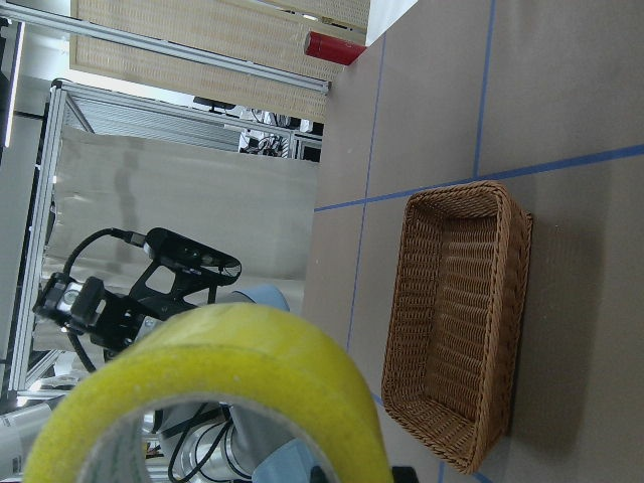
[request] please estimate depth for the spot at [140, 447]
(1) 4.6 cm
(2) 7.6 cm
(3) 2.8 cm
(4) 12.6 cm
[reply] (4)
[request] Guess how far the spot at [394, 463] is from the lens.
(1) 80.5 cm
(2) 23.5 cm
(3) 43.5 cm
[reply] (1)
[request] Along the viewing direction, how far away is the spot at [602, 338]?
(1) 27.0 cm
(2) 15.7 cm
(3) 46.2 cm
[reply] (3)
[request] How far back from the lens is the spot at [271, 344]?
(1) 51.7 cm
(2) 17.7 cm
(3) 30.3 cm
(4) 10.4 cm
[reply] (4)
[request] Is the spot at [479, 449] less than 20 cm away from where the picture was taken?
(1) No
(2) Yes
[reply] (1)
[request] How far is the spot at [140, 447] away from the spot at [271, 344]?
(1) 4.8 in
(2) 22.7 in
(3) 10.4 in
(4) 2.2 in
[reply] (4)
